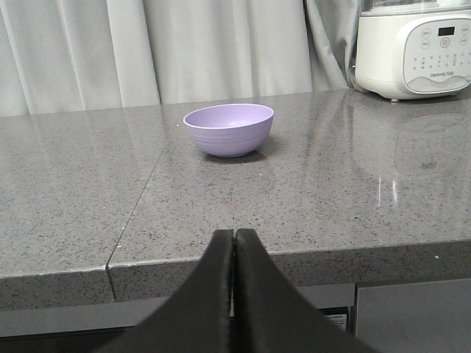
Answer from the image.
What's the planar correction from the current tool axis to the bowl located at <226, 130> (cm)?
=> left 0.8, then down 5.9
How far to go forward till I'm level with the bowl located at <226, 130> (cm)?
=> 36.2
